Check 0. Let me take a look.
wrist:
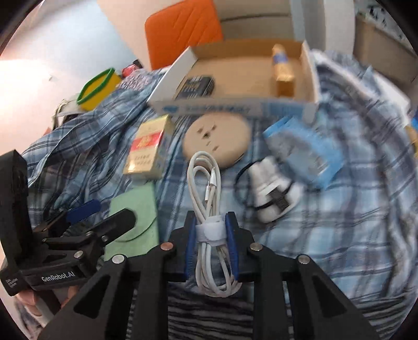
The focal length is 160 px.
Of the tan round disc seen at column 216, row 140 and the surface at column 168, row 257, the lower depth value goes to the surface at column 168, row 257.
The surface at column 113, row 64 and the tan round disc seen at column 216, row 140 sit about 340.3 centimetres from each other.
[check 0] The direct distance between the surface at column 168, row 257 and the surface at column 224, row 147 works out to 12.6 centimetres.
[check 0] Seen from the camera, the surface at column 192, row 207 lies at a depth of 17.0 centimetres.
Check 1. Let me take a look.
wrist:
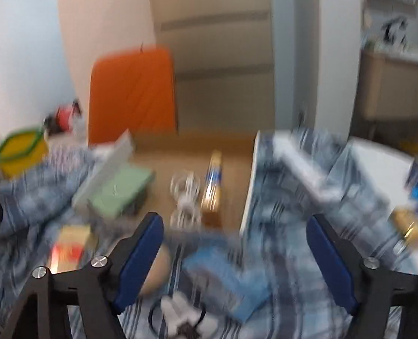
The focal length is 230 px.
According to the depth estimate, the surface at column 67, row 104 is 290.6 centimetres from the camera.
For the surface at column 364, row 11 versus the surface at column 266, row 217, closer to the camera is the surface at column 266, row 217.
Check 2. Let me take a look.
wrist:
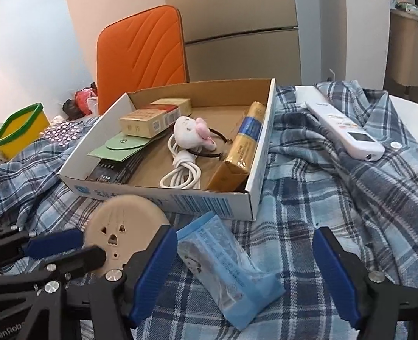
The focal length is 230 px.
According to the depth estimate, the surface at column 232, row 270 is 12.7 centimetres from the camera.
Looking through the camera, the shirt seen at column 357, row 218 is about 15.4 centimetres away.
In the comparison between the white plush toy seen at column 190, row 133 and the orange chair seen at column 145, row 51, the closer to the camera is the white plush toy.
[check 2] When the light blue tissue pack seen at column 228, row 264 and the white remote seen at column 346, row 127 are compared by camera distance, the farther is the white remote.
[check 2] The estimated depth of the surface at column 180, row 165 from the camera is 23.3 centimetres.
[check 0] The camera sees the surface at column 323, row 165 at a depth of 11.2 centimetres.
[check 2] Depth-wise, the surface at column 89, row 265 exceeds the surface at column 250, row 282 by 2.5 centimetres.
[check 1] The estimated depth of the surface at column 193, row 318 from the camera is 16.9 centimetres.
